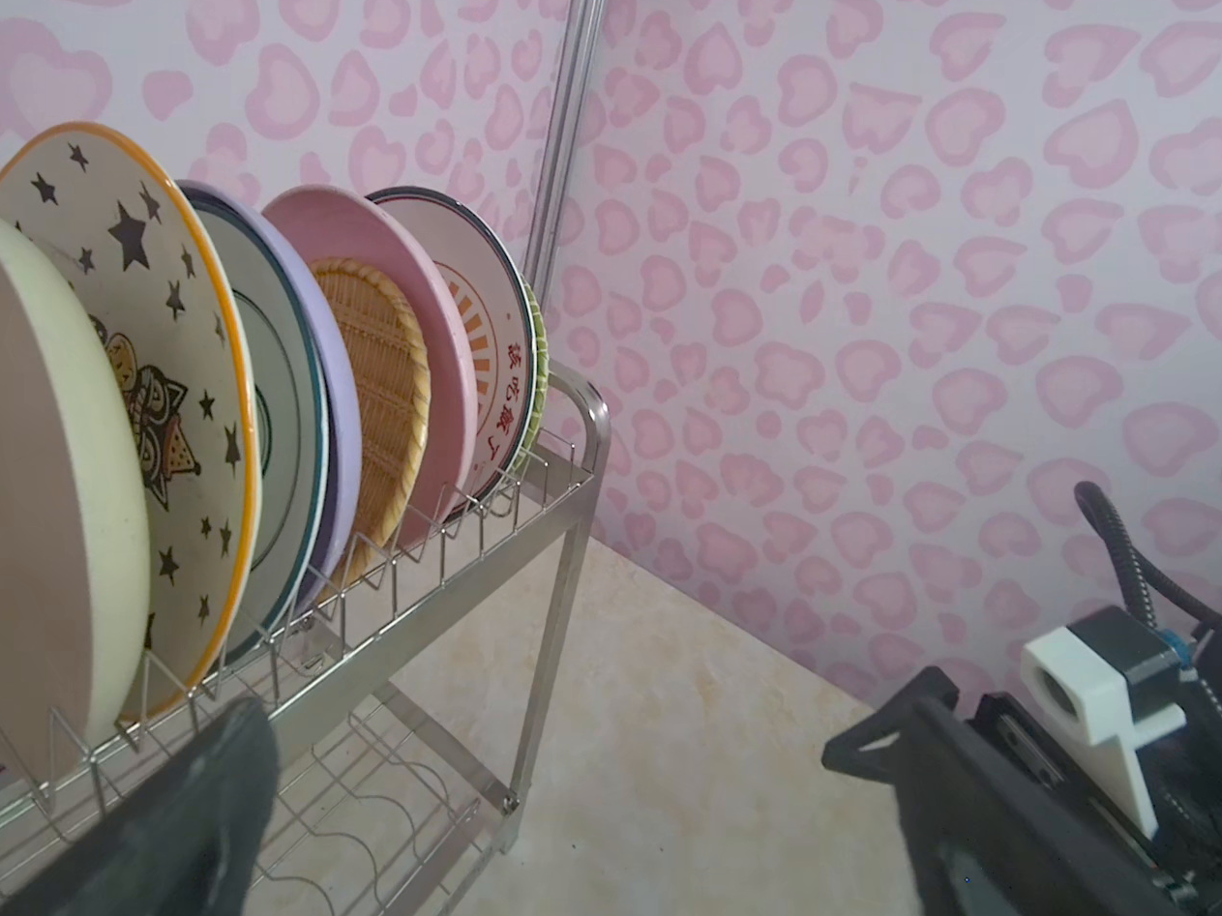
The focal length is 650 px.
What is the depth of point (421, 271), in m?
0.317
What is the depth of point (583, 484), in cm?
40.9
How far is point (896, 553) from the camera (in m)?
0.807
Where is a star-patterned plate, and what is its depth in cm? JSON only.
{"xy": [89, 197], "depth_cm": 26.3}
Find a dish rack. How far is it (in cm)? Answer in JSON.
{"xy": [392, 826], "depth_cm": 55.5}
